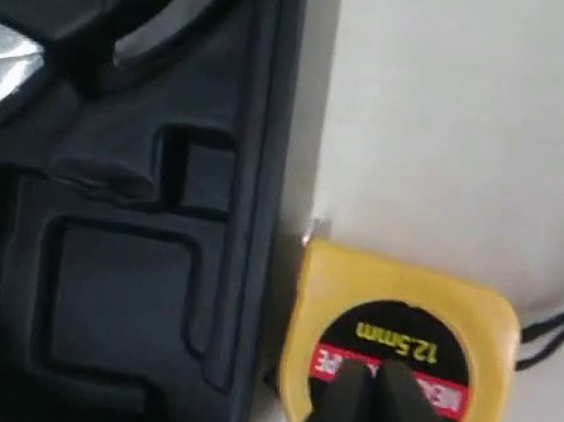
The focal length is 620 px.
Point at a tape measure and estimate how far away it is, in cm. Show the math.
Pixel: (372, 308)
Endpoints: (289, 328), (510, 377)
Span in the image = sqrt((510 - 289)**2 + (377 - 328)**2) = 226 px
True span ~ 5.5 cm
Depth = focal length * true span / span in the image = 620 * 5.5 / 226 = 15.1 cm
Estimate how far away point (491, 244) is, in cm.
16.8
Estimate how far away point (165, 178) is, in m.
0.140
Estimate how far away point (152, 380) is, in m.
0.166
